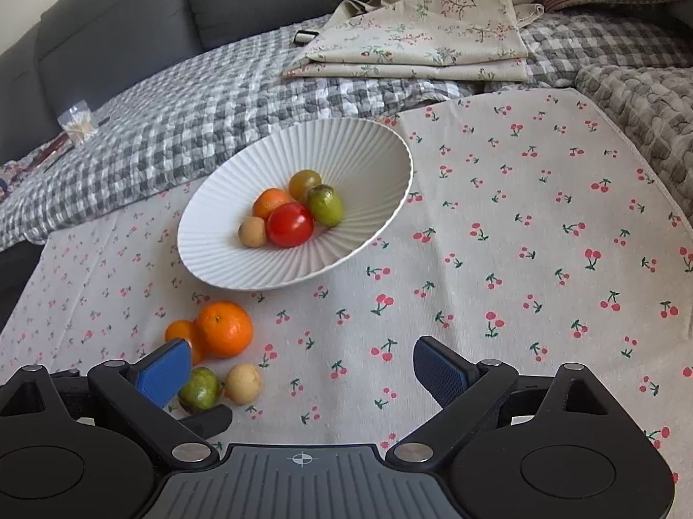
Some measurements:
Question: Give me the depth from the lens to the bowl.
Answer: 33.9 cm

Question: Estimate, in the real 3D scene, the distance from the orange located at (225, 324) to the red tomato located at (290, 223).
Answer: 9.7 cm

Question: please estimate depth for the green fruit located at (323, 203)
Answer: 29.6 cm

